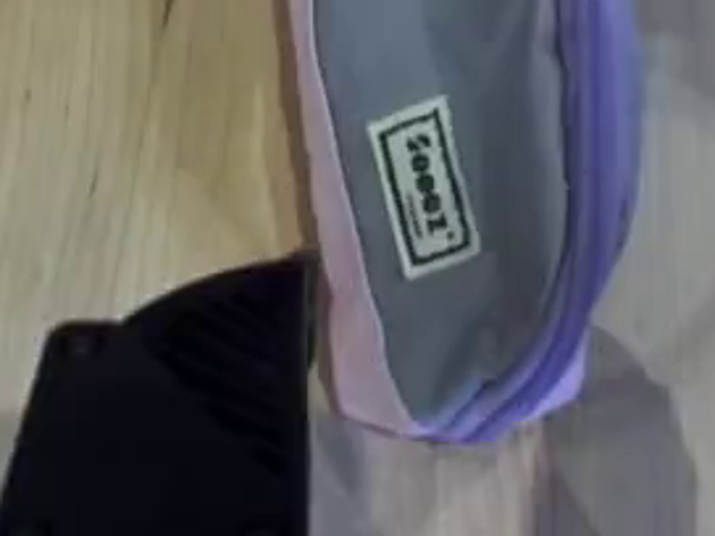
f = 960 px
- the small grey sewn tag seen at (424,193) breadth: 2 cm.
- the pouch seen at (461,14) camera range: 22 cm.
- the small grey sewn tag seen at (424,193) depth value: 22 cm.
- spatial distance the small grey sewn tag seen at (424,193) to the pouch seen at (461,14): 4 cm.
